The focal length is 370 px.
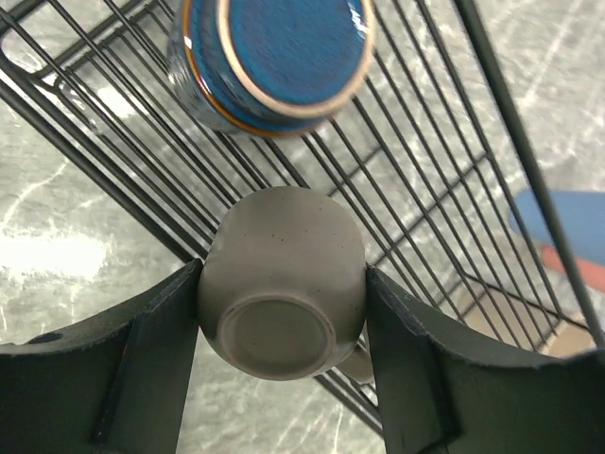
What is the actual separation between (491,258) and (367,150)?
253 millimetres

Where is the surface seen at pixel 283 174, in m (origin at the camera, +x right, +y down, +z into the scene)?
(-0.017, -0.052, 0.351)

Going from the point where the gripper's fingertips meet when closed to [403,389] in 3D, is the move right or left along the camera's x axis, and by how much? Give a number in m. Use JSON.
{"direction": "right", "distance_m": 0.031}

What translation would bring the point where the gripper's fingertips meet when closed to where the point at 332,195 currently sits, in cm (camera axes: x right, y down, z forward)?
(3.8, -5.2, 22.8)

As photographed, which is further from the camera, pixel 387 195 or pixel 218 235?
pixel 387 195

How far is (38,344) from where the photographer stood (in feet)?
0.234

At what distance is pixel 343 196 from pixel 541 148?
0.996 ft

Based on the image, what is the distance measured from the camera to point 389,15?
1.165 ft

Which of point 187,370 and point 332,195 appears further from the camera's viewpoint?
point 332,195

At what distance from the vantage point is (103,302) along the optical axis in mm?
316

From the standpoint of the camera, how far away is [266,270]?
11.2cm

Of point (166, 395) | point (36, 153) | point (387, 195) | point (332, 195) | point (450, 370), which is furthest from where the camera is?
point (387, 195)

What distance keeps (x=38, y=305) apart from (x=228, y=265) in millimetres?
266

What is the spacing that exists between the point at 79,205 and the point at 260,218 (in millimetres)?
230

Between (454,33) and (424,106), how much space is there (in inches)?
3.55

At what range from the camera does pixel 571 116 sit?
494 mm

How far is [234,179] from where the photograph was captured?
33.5 centimetres

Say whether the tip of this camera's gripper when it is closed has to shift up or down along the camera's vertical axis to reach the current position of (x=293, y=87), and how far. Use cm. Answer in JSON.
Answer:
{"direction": "up", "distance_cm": 6.0}

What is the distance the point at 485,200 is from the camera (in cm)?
46.7

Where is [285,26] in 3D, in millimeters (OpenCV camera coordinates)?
(-5, -58, 106)

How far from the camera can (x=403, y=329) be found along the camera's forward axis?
0.090 m

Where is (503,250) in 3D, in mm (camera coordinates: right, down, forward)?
(277, 29, 504)

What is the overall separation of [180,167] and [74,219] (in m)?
0.092

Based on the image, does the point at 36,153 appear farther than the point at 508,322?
No

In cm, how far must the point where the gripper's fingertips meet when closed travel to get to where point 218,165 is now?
20.3

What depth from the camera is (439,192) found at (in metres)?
0.435

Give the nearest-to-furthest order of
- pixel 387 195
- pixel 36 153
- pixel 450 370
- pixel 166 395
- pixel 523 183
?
pixel 450 370
pixel 166 395
pixel 36 153
pixel 387 195
pixel 523 183
